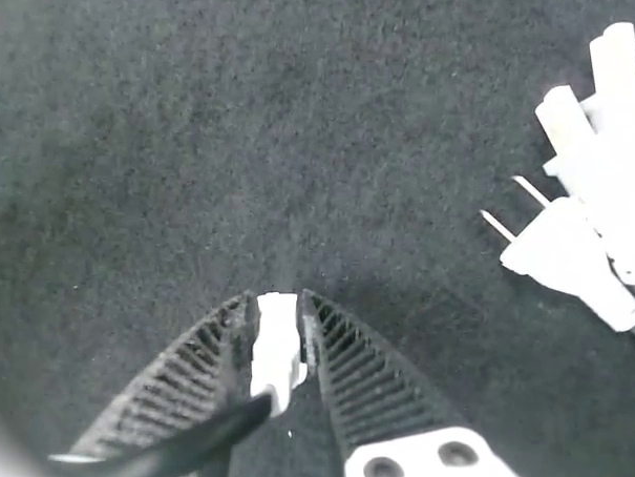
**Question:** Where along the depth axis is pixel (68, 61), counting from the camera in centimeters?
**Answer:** 13.7

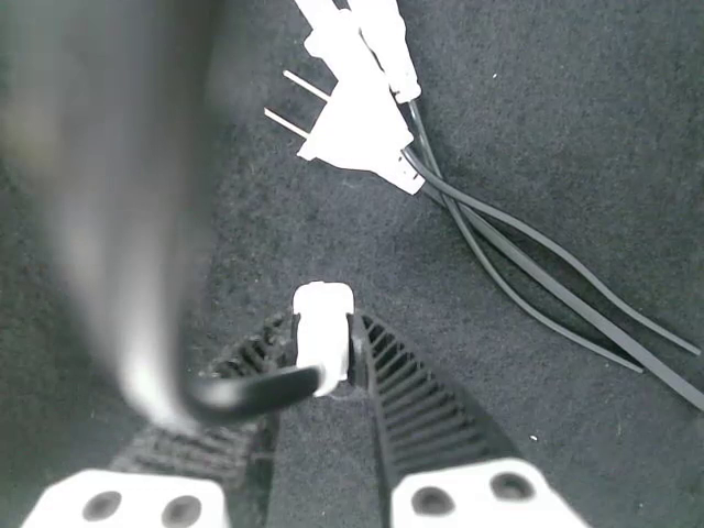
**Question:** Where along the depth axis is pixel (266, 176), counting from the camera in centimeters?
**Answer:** 16.2

